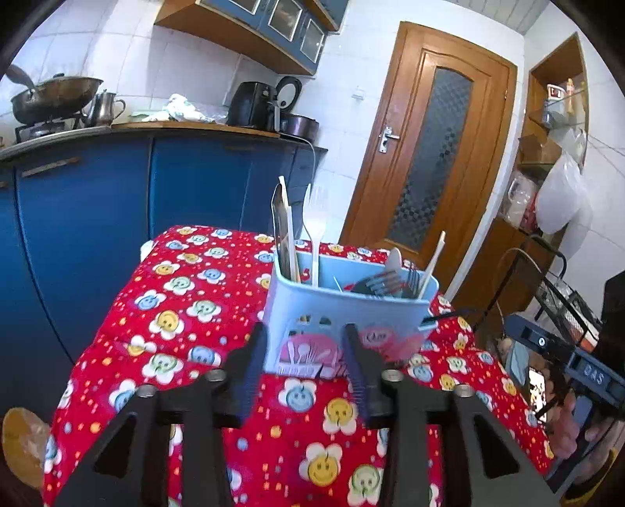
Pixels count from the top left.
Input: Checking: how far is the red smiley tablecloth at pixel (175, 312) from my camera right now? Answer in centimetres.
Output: 25.3
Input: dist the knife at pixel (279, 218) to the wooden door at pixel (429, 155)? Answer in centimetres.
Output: 145.8
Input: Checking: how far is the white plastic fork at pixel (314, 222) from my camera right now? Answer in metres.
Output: 0.236
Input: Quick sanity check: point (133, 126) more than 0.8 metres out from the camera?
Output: Nope
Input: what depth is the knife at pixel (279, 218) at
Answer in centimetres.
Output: 20.2
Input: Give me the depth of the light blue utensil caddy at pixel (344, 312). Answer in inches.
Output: 7.6
